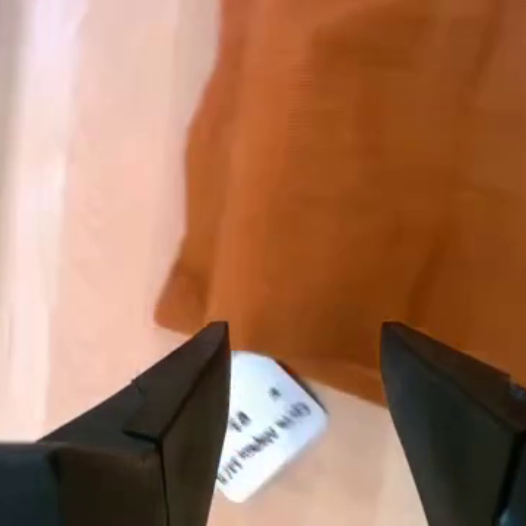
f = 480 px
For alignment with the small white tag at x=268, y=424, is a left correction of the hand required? Yes.
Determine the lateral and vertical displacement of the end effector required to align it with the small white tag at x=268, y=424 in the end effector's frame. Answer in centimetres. You'd move 1.0 centimetres left and 4.4 centimetres down.
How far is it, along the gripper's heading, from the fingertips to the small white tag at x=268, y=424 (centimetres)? That'd be 2.8 centimetres.
